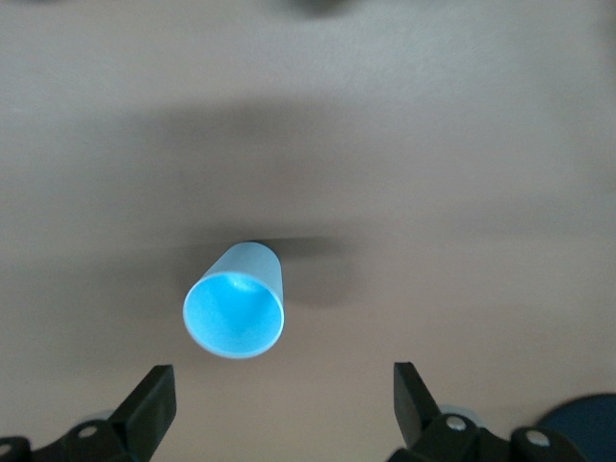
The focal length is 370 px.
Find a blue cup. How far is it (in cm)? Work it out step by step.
Location: (234, 313)
Edges: (233, 245), (233, 358)
Size in the image = 358 - 245 = 113 px
Real size ≈ 9.6 cm
Depth = focal length · real size / size in the image = 370 · 9.6 / 113 = 31.4 cm
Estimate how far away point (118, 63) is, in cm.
29.8
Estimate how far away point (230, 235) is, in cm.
35.1
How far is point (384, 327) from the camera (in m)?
0.382
